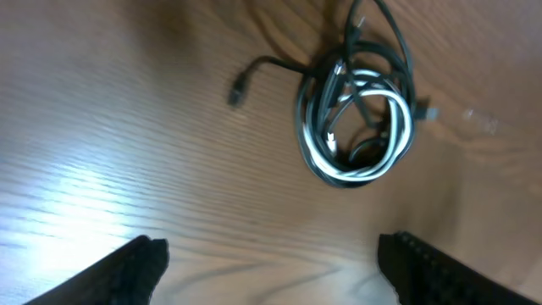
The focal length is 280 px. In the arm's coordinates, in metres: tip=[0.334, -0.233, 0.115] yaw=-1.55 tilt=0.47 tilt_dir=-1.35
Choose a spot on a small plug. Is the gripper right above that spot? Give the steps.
Small plug: at (238, 91)
Where the gripper would land: (195, 144)
Gap right in the picture ≈ 0.034 m
Gap up in the picture ≈ 0.035 m
Picture right, in the arm's axes = (cos(yaw), sin(yaw)) = (cos(-1.55), sin(-1.55)) = (0.021, -1.000)
Picture up, in the arm's axes = (-sin(yaw), cos(yaw)) = (1.000, 0.021)
Move = gap right × picture right + gap up × picture up = 0.034 × (0.021, -1.000) + 0.035 × (1.000, 0.021) = (0.036, -0.033) m
Target = tip + move = (0.334, -0.233) + (0.036, -0.033) = (0.370, -0.266) m
Length of the move = √(0.036² + (-0.033)²) = 0.049 m
Lined up (within 0.02 m)? 0.049 ≥ 0.02, so no
